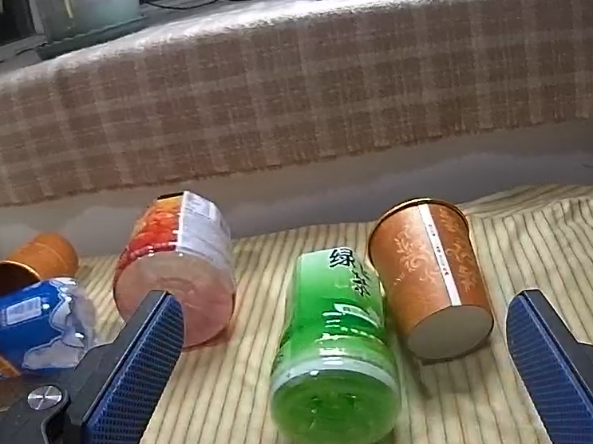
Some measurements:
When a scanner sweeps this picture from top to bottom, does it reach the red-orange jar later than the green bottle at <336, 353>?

no

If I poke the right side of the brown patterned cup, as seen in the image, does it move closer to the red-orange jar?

yes

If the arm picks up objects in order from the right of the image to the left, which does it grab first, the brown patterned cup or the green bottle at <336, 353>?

the brown patterned cup

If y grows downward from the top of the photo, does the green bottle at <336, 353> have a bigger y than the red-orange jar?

yes

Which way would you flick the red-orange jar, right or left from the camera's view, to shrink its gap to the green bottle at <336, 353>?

right

